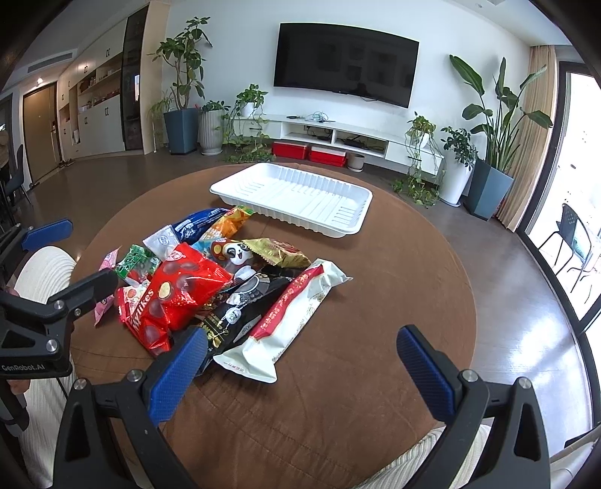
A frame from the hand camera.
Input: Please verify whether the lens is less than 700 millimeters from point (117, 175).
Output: nope
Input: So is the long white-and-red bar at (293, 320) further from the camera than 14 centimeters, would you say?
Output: yep
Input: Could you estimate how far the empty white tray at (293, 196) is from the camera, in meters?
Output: approximately 0.43 meters
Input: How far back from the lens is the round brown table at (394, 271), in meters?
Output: approximately 0.29 meters
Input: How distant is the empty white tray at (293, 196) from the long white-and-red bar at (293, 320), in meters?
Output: approximately 0.29 meters
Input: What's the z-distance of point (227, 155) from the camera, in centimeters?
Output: approximately 201 centimeters
